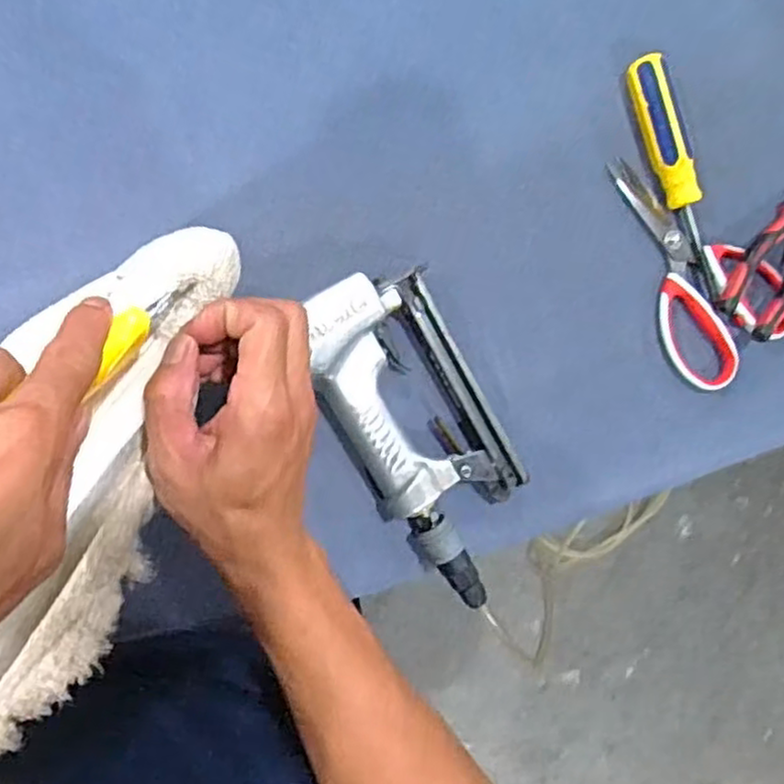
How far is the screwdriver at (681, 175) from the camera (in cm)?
55.2
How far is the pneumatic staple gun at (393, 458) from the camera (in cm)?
52.4
